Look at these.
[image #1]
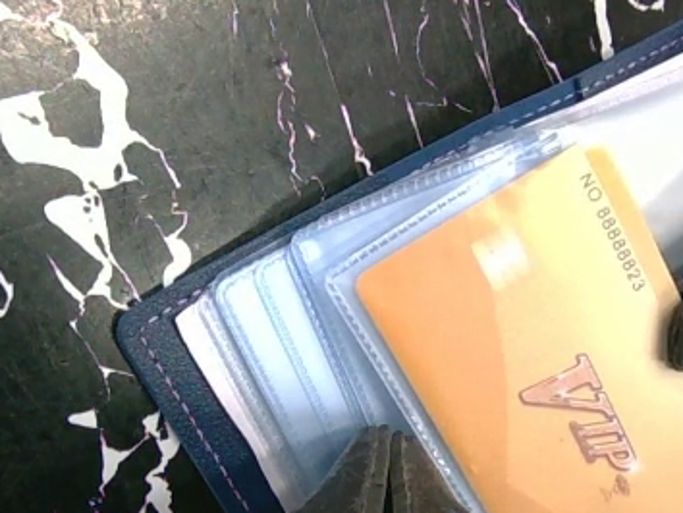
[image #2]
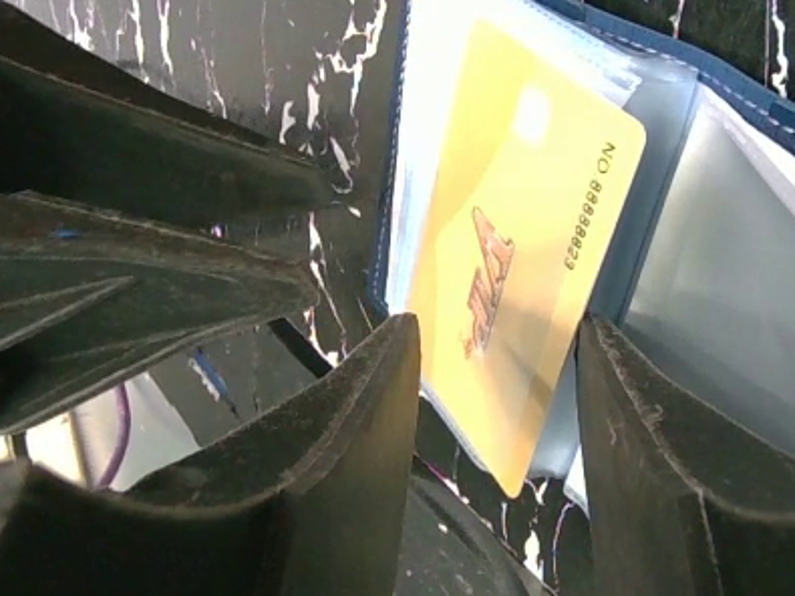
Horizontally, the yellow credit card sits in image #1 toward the right.
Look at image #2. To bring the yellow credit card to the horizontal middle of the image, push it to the left.
